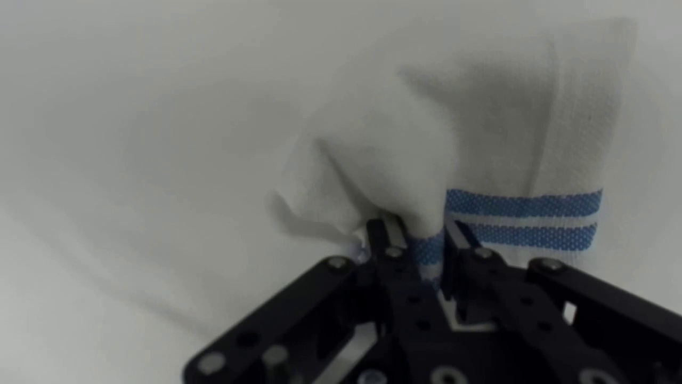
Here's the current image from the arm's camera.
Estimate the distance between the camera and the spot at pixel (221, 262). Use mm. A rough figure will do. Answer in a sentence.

The distance from the camera to the spot at pixel (221, 262) is 177 mm.

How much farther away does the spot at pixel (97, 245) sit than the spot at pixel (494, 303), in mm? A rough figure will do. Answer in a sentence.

The spot at pixel (97, 245) sits deeper in the scene than the spot at pixel (494, 303), by 60 mm.

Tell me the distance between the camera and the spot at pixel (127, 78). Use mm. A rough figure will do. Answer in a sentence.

The distance from the camera to the spot at pixel (127, 78) comes out to 153 mm.

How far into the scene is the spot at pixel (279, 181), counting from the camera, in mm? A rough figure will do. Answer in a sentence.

The spot at pixel (279, 181) is at a depth of 168 mm.

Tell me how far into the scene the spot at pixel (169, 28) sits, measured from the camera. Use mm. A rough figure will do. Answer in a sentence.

In camera coordinates, the spot at pixel (169, 28) has a depth of 150 mm.

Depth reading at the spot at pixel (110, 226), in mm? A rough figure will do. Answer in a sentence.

In camera coordinates, the spot at pixel (110, 226) has a depth of 168 mm.

